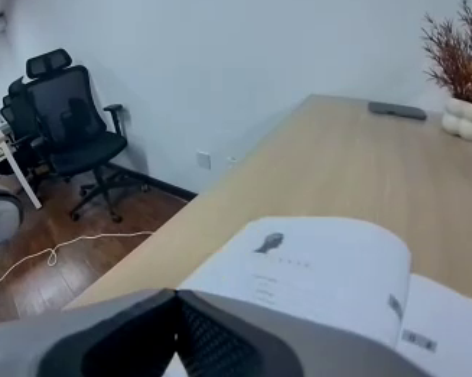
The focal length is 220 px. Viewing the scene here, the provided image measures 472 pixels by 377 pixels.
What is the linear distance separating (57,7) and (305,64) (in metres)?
1.916

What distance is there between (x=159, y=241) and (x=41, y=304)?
133.8 centimetres

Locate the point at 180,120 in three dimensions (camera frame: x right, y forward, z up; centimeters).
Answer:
(-29.8, 113.2, 37.6)

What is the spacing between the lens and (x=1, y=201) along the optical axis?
0.076 m

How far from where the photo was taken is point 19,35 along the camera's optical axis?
158.4cm

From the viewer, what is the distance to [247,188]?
313mm

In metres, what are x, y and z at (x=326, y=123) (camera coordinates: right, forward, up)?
(0.214, 0.497, 0.146)

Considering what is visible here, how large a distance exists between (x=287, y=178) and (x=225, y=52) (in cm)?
71.1

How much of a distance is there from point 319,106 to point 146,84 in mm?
960

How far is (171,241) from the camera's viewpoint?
23.6 centimetres

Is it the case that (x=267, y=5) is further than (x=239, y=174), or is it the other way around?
(x=267, y=5)

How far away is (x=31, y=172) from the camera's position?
1704mm

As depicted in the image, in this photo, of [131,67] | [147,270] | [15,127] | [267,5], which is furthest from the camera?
[15,127]

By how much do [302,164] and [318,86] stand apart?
0.490m

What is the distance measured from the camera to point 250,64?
77.7 centimetres

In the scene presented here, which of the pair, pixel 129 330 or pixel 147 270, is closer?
pixel 129 330

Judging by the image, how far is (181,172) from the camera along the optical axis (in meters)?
1.374

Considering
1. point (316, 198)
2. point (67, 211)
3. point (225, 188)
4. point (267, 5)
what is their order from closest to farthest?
point (316, 198) < point (225, 188) < point (267, 5) < point (67, 211)

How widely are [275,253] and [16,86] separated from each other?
2.586m

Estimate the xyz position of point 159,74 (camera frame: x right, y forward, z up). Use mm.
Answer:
(-380, 1014, 610)

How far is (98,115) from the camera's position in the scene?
1413 millimetres

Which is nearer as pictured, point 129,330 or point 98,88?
point 129,330

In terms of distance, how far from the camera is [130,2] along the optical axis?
0.816 meters
